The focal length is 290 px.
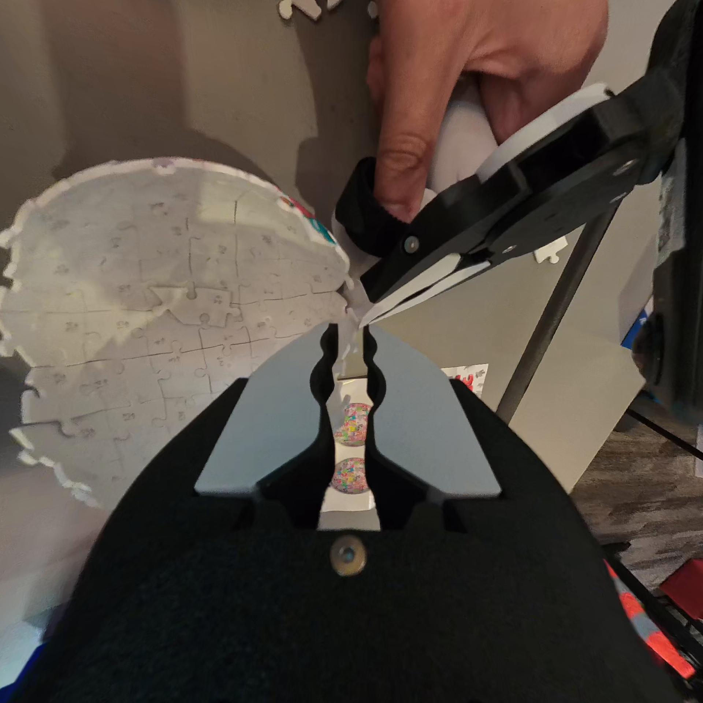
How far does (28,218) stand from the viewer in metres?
0.09

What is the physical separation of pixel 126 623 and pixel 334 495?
26.2 cm

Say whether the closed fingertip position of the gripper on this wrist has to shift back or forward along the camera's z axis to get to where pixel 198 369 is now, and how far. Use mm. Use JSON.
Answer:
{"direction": "forward", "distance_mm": 23}

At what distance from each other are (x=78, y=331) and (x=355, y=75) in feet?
0.59

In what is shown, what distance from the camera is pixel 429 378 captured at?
9.4cm

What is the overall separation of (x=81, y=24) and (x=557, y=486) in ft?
0.78

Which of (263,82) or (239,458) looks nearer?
(239,458)

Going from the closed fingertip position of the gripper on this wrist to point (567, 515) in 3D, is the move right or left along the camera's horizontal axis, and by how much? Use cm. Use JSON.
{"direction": "right", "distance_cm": 4.4}

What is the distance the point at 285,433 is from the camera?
0.246 ft

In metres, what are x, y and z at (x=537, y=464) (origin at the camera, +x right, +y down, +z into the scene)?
(0.044, 0.026, 0.069)

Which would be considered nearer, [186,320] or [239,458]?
[239,458]

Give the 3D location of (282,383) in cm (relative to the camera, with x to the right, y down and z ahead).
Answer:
(-2.1, 1.0, 9.1)

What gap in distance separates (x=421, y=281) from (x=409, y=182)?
0.131 ft

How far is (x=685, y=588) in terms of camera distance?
2664 millimetres

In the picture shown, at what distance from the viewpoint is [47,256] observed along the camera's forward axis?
0.10 meters

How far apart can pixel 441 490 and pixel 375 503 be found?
27.1cm

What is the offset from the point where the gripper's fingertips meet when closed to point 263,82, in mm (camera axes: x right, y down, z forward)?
(-43, -122, 2)

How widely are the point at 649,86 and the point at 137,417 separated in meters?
0.21

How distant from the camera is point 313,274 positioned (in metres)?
0.15

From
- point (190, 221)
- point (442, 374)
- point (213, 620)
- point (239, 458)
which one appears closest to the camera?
point (213, 620)

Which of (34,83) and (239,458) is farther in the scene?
(34,83)

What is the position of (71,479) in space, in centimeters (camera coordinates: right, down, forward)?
(-9.8, 4.5, 10.4)

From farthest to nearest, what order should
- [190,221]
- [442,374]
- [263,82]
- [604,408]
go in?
[604,408], [263,82], [190,221], [442,374]

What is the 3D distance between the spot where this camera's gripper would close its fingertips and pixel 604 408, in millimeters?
343

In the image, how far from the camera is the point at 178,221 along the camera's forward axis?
11.4 centimetres

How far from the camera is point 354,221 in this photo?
122mm

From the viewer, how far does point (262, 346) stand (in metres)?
0.18
